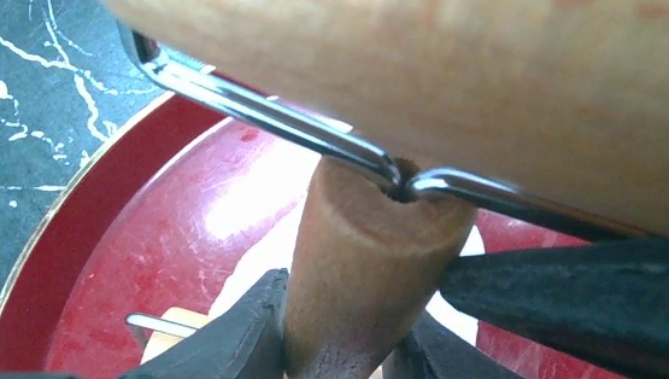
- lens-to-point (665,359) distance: 39 millimeters
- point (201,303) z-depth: 183 millimeters
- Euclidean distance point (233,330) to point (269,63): 67 millimeters
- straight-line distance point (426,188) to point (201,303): 140 millimeters
